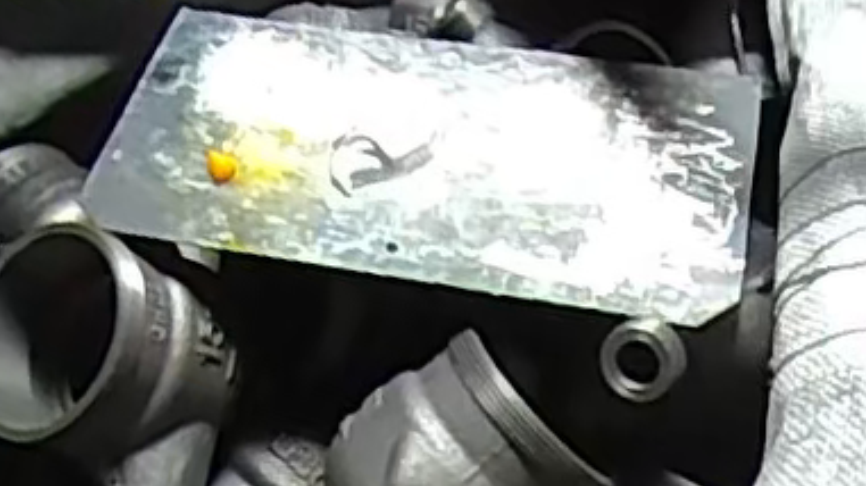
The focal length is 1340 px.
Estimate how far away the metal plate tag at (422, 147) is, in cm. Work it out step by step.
Edge pixels: (104, 142), (749, 223)
Physical size ≈ 24.2 cm
Size in the image = sqrt((749 - 104)^2 + (223 - 142)^2) = 650 px
Depth = focal length * physical size / size in the image = 1340 * 24.2 / 650 = 49.9 cm
